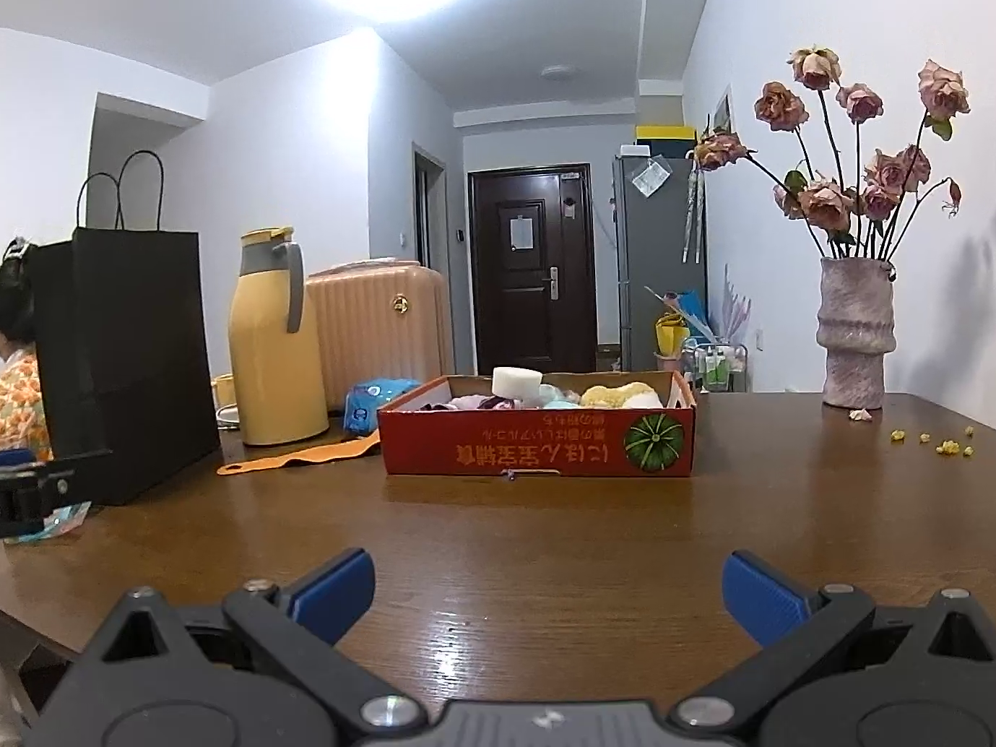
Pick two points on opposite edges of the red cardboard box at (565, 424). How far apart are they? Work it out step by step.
True span ≈ 32.1 cm
Edge pixels: (378, 424), (694, 424)
Span in the image = 694 - 378 = 316 px
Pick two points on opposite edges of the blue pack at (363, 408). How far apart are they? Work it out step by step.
True span ≈ 10.1 cm
Edge pixels: (344, 429), (392, 379)
Span in the image = √((392 - 344)² + (429 - 379)²) = 69 px
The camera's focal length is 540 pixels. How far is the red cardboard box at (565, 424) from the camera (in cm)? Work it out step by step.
Distance = focal length × true span / span in the image = 540 × 32.1 / 316 = 54.9 cm
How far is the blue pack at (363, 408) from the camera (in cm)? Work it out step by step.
Distance = focal length × true span / span in the image = 540 × 10.1 / 69 = 79.0 cm
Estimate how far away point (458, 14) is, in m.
2.56
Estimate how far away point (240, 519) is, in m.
0.44
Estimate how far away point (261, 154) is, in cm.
275.0
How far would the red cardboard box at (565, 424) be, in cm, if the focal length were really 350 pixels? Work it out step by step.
Distance = focal length × true span / span in the image = 350 × 32.1 / 316 = 35.6 cm
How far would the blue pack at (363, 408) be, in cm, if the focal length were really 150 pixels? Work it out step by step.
Distance = focal length × true span / span in the image = 150 × 10.1 / 69 = 22.0 cm
